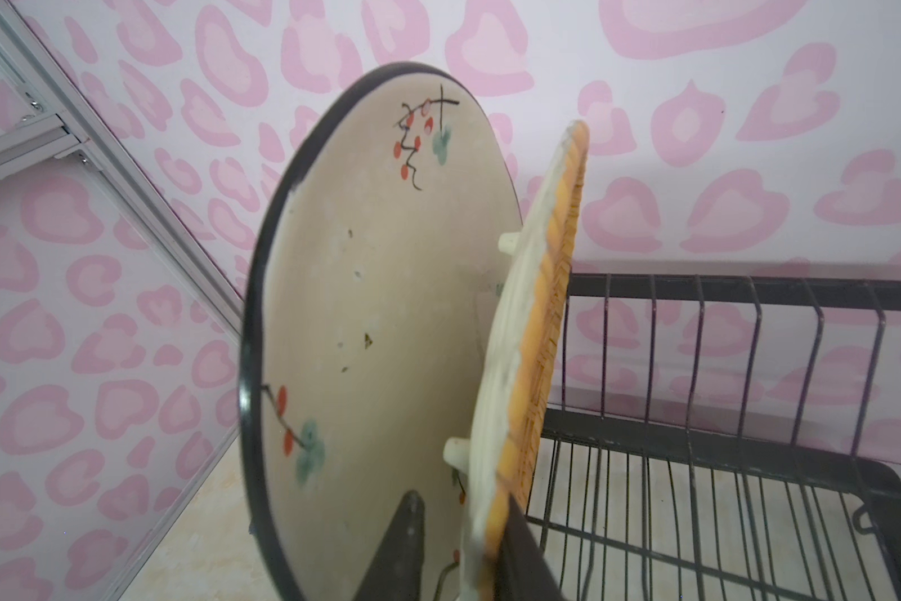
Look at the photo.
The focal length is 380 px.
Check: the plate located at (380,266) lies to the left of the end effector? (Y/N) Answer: Y
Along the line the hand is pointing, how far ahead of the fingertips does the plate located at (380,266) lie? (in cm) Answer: approximately 5.4 cm
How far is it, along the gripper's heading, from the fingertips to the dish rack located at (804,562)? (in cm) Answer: approximately 11.8 cm
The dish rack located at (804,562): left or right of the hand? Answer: right
